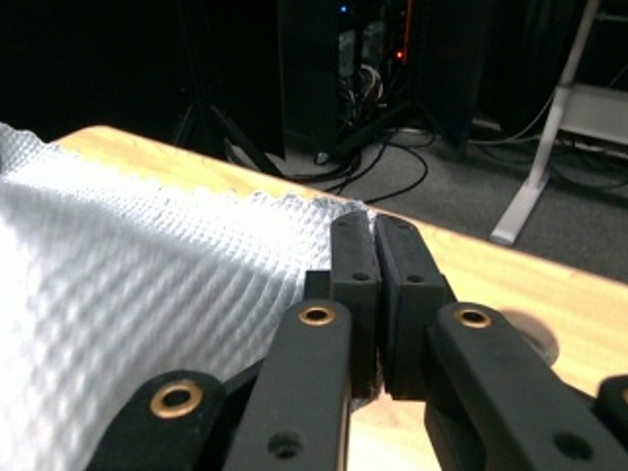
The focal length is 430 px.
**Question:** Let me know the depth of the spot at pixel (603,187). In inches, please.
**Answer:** ~57.6 inches.

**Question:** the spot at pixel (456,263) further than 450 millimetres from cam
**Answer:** No.

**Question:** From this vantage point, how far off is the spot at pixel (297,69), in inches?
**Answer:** ~56.5 inches.

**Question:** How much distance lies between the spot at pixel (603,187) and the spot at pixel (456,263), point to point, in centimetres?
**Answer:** ~148.1 centimetres.

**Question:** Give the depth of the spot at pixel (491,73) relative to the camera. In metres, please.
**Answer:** ~1.712 metres.

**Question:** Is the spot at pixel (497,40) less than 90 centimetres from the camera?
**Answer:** No.

